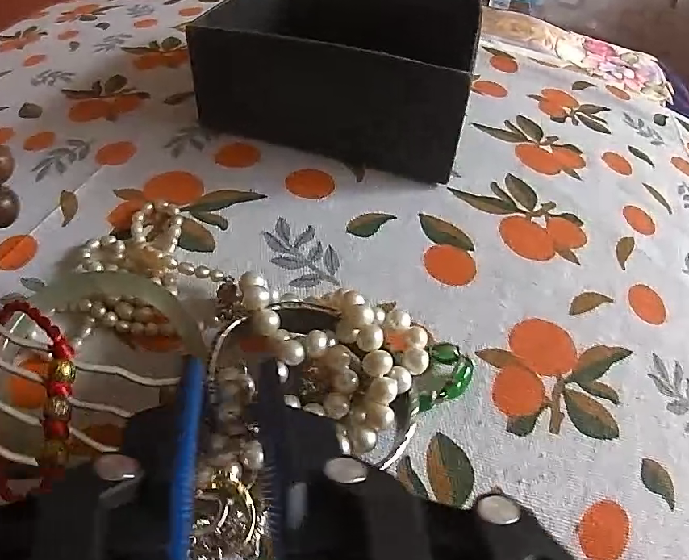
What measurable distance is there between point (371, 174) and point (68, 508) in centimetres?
19.0

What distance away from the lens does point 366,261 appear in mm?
188

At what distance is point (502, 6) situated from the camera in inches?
62.25

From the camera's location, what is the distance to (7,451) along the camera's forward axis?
4.60 inches

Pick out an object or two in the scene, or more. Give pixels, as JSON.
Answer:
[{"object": "red cord bracelet", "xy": [56, 391]}, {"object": "pale jade bangle", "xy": [111, 290]}]

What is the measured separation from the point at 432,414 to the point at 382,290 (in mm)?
50

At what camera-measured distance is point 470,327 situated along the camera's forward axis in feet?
0.566

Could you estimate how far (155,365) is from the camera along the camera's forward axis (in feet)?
0.491

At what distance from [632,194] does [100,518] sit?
27.3cm

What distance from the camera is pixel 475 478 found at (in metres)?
0.137

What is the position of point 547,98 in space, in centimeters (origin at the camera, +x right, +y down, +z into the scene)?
(13.9, -11.4, 29.4)

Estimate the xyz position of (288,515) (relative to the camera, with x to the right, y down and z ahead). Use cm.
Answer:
(-0.7, 3.7, 7.2)

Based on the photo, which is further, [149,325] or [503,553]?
[149,325]

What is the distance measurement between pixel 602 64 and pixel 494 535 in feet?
4.479

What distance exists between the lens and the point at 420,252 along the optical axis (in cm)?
19.3

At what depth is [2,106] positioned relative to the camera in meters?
0.248

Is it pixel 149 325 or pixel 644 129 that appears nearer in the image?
pixel 149 325

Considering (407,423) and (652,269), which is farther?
(652,269)
